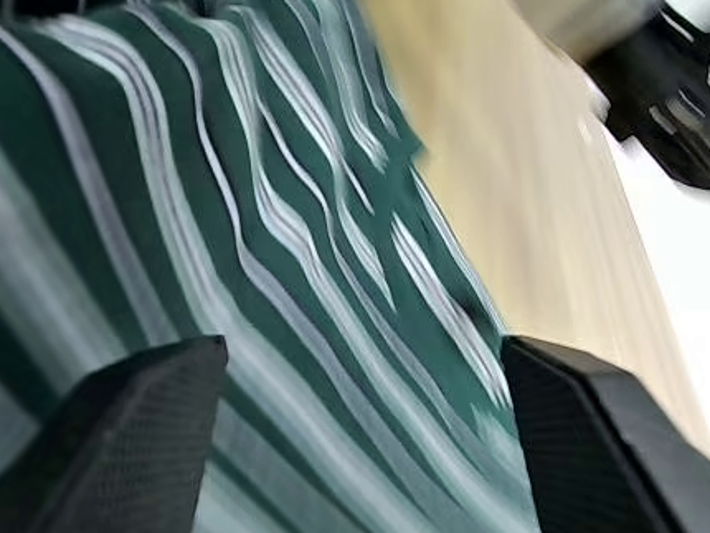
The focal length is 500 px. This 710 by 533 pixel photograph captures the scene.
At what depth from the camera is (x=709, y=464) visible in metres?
0.06

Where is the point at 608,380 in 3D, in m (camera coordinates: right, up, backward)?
(0.036, -0.016, -0.073)

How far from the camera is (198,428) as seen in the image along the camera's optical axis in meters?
0.09

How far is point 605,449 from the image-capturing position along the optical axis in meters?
0.06

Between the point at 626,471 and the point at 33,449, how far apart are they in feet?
0.23

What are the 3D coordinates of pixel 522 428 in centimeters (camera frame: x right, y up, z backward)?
(3.1, -3.0, -9.2)

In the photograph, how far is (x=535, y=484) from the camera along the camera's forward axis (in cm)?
8.5

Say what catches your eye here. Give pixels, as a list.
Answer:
- striped cloth (278, 218)

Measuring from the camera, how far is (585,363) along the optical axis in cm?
7.8

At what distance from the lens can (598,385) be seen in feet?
0.23

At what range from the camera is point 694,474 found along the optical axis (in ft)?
0.20

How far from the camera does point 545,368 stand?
82 millimetres
